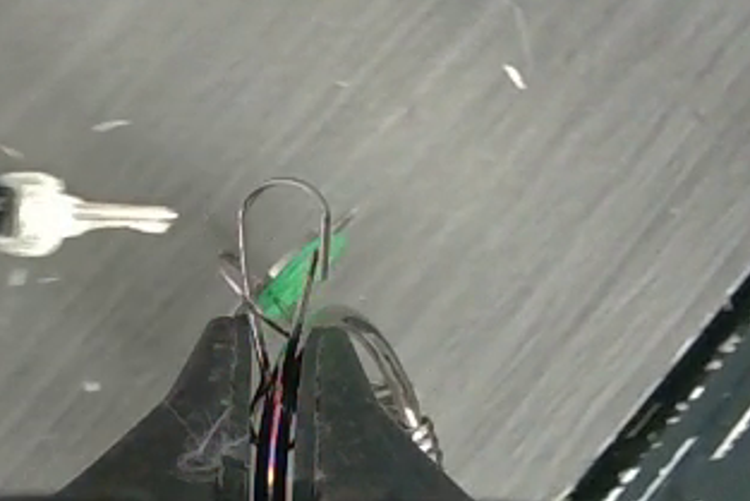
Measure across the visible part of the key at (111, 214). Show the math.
Real size ≈ 4.8 cm
Endpoints: (8, 214), (176, 214)
Apparent size = 176 - 8 = 168 px
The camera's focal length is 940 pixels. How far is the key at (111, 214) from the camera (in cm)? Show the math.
Distance = focal length · real size / apparent size = 940 · 4.8 / 168 = 26.9 cm
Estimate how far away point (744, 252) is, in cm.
29.4
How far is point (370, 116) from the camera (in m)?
0.29
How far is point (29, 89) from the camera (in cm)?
27.7
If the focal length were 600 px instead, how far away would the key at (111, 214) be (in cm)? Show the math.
Distance = focal length · real size / apparent size = 600 · 4.8 / 168 = 17.1 cm
